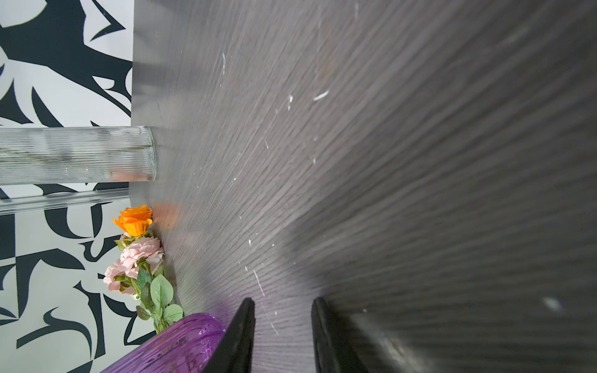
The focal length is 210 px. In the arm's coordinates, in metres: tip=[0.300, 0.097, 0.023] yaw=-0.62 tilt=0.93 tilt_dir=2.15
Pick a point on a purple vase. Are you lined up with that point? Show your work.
Purple vase: at (179, 350)
Going straight down, the gripper lands at: (305, 295)
Gap right in the picture ~ -0.095 m
Gap up in the picture ~ -0.078 m
Picture right, in the arm's axes = (cos(yaw), sin(yaw)) = (cos(-0.62), sin(-0.62)) = (0.814, -0.581)
Picture up, in the arm's axes = (-sin(yaw), cos(yaw)) = (0.581, 0.814)
Move = gap right * picture right + gap up * picture up = -0.095 * (0.814, -0.581) + (-0.078) * (0.581, 0.814) = (-0.123, -0.008) m
Target = tip + move = (0.300, 0.097) + (-0.123, -0.008) = (0.177, 0.089) m
Distance to move = sqrt((-0.123)**2 + (-0.008)**2) = 0.123 m
Lined up (within 0.02 m)? 0.123 >= 0.02, so no
